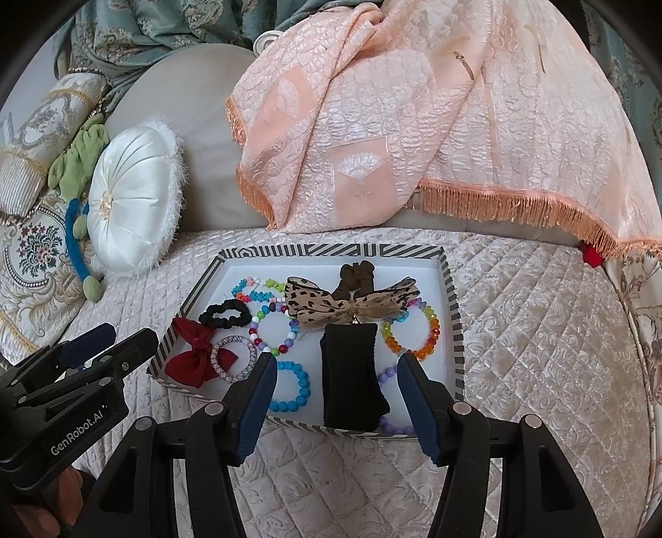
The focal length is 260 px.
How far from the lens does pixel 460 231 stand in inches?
15.13

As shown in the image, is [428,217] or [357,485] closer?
[357,485]

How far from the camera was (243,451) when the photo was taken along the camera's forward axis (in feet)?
0.218

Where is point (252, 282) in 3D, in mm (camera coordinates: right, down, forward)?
(-116, -15, 354)

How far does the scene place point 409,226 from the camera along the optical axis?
40.4 cm

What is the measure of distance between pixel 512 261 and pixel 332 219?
29.7 centimetres

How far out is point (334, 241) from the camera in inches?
16.32

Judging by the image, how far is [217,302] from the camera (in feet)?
1.135

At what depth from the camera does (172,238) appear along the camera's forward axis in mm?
442

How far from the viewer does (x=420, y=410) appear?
0.082 meters

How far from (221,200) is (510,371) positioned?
0.610 m

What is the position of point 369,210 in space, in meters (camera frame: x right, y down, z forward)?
(0.057, -0.130, 0.381)

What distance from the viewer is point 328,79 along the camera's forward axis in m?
0.299

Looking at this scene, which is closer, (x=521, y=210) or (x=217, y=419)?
(x=217, y=419)

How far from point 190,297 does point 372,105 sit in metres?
0.382

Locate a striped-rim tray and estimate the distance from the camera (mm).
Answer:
(331, 250), 341 mm

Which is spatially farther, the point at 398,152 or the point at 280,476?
the point at 398,152

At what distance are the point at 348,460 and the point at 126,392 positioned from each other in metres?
0.315
